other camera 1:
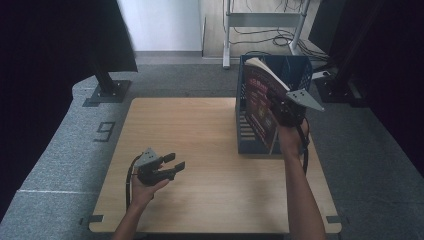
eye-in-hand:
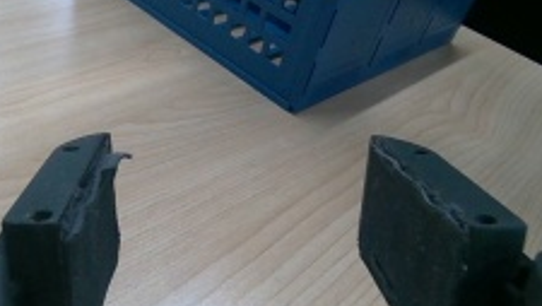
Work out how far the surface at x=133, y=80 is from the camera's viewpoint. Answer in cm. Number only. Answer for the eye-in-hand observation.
33.5
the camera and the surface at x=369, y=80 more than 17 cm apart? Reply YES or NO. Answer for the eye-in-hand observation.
YES
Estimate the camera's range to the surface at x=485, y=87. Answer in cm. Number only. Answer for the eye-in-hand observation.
46.0
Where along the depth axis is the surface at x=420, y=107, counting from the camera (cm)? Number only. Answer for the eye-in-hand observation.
40.6
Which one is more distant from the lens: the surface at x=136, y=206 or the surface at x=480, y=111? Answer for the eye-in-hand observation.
surface at x=480, y=111
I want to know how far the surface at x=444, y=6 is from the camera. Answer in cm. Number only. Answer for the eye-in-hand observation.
44.5
